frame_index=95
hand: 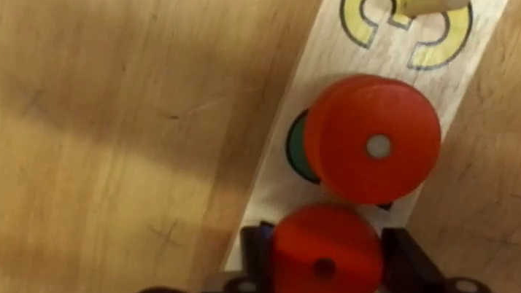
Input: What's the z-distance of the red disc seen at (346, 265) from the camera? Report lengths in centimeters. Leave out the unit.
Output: 16.0
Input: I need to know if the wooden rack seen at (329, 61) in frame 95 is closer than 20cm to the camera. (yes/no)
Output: yes
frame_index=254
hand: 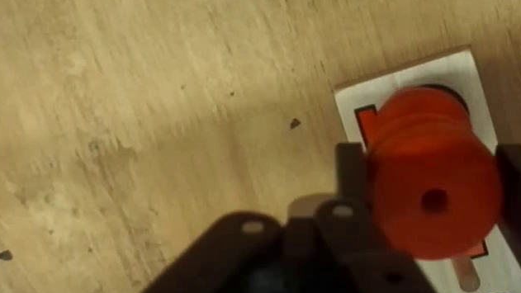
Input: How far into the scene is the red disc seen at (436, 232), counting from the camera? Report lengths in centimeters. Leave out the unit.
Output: 15.7
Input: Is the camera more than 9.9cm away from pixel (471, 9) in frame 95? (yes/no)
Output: yes
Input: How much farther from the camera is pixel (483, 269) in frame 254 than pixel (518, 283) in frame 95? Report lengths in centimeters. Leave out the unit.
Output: 4.2
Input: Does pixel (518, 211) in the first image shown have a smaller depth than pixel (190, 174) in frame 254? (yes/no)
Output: yes
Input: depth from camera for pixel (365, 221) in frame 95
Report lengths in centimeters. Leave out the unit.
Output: 16.8
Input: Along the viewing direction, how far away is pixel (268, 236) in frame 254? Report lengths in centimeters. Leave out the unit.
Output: 11.7
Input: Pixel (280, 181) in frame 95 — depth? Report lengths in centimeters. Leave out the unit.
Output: 18.3
